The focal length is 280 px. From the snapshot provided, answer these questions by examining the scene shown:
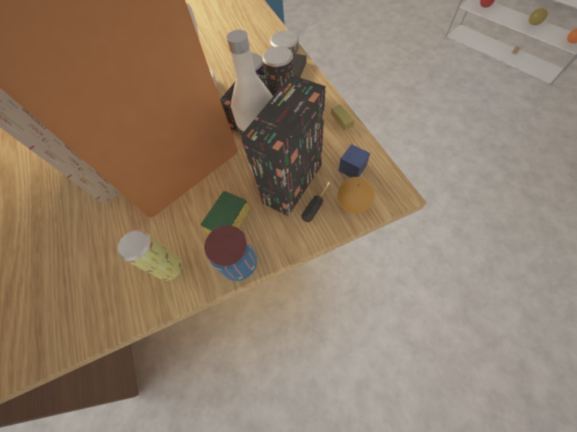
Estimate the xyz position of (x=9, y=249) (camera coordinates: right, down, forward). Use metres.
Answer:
(-0.605, 0.073, 0.610)

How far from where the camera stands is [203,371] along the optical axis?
1.066 metres

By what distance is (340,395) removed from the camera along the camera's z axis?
100.1 centimetres

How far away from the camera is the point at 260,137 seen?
41.8 centimetres

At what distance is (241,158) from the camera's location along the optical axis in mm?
678

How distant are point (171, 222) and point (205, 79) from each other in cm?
30.0

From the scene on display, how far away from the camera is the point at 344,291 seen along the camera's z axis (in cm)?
116.3

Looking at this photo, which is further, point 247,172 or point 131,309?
point 247,172

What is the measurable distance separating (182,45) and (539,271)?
1462mm

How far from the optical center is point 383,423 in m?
0.957

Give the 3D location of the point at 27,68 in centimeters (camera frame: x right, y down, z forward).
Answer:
(-30.0, -17.0, 32.4)

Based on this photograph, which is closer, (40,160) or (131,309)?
(131,309)

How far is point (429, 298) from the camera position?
112.7cm

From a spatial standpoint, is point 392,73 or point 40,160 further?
point 392,73

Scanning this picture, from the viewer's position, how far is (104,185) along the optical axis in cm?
61.3

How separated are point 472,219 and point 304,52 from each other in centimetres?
102.1

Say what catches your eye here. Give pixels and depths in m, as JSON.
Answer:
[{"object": "cube", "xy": [353, 161], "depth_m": 0.593}, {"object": "jar", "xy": [231, 253], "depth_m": 0.456}, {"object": "can", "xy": [149, 255], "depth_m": 0.452}, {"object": "screwdriver", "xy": [314, 206], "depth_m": 0.577}]

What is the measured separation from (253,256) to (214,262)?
3.26 inches
